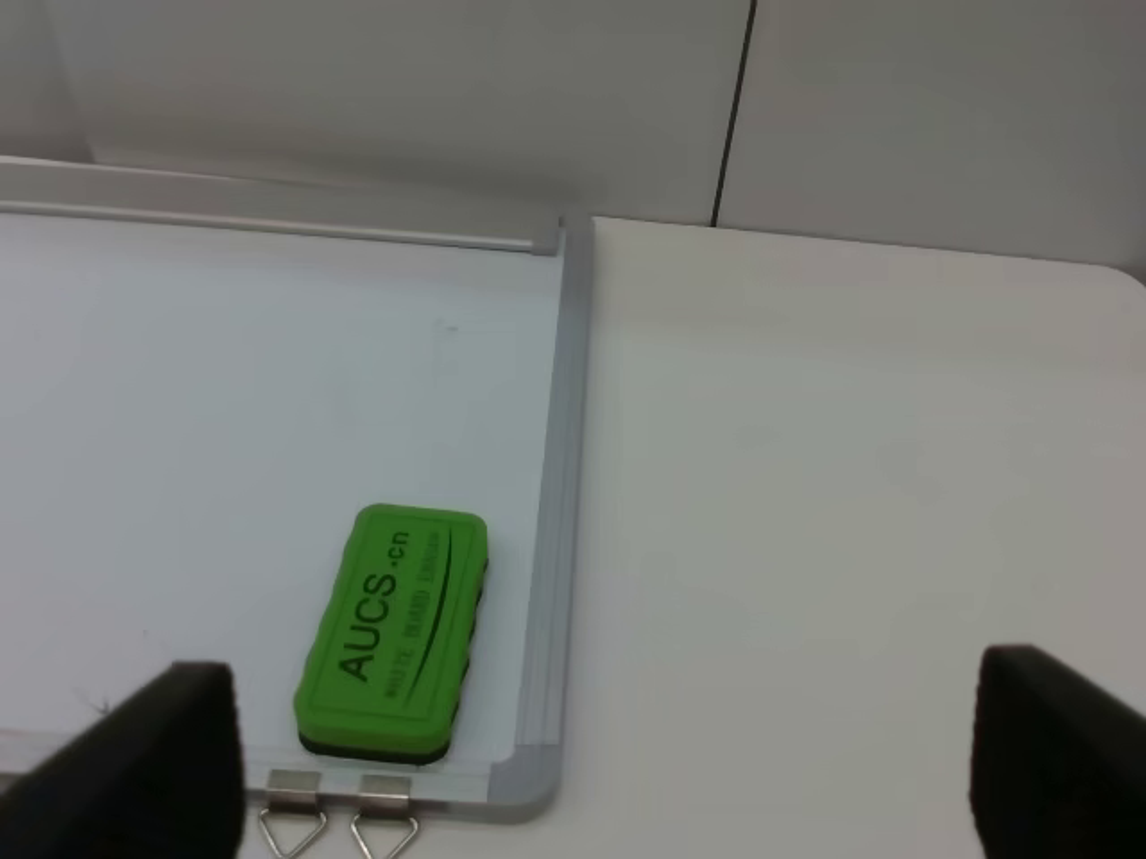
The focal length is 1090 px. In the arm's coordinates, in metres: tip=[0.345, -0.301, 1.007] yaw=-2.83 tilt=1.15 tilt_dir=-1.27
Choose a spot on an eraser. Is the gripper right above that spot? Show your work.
Eraser: at (394, 630)
Spot straight below the gripper: below the picture
Offset right in the picture ≈ -0.055 m
Offset up in the picture ≈ 0.174 m
Picture right, in the arm's axes = (cos(yaw), sin(yaw)) = (cos(-2.83), sin(-2.83)) = (-0.952, -0.307)
Picture up, in the arm's axes = (-sin(yaw), cos(yaw)) = (0.307, -0.952)
Move = offset right × picture right + offset up × picture up = -0.055 × (-0.952, -0.307) + 0.174 × (0.307, -0.952) = (0.106, -0.149) m
Goal = tip + move = (0.345, -0.301) + (0.106, -0.149) = (0.451, -0.450) m
Length of the move = √(0.106² + (-0.149)²) = 0.183 m
Lined up (within 0.02 m)? 0.183 ≥ 0.02, so no
